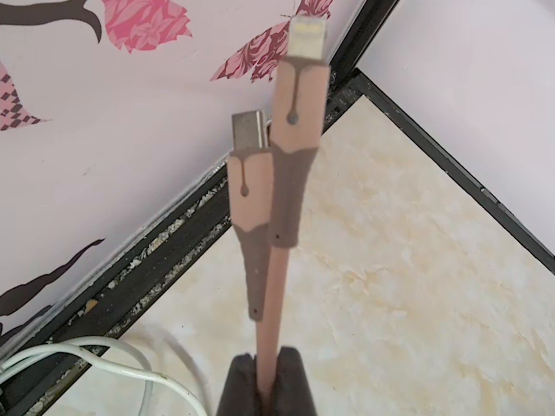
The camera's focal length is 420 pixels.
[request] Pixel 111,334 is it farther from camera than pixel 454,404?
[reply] no
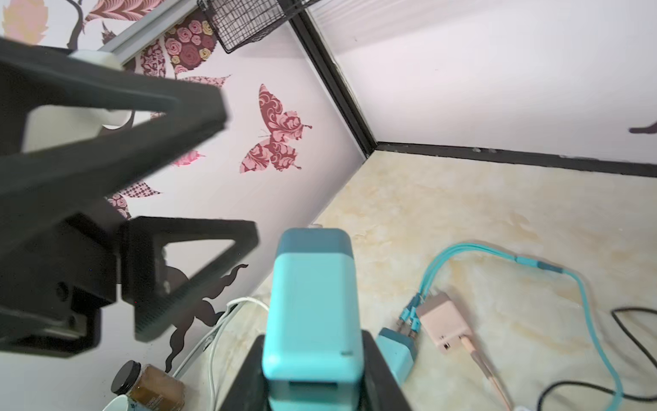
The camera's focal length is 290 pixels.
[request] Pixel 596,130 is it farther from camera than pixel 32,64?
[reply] yes
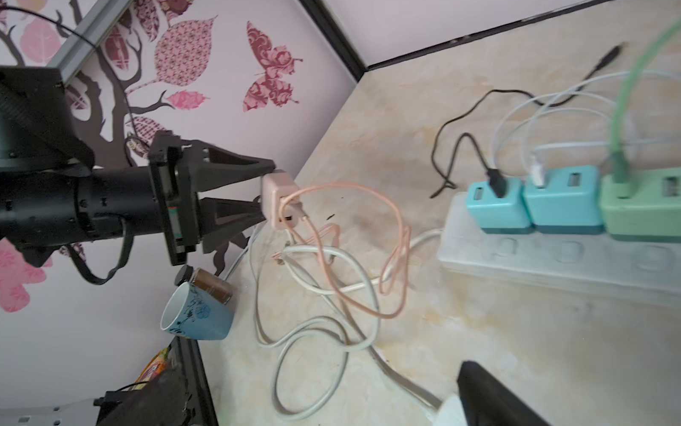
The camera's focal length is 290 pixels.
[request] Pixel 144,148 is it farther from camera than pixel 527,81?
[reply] yes
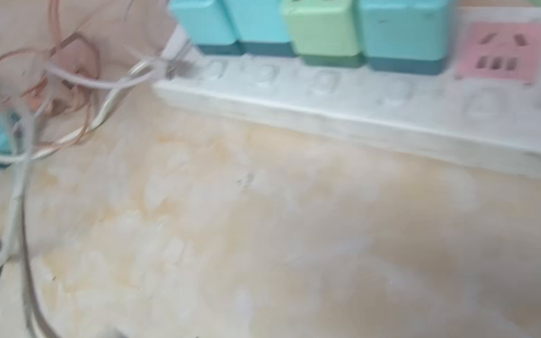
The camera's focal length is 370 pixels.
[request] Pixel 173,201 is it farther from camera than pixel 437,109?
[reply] yes
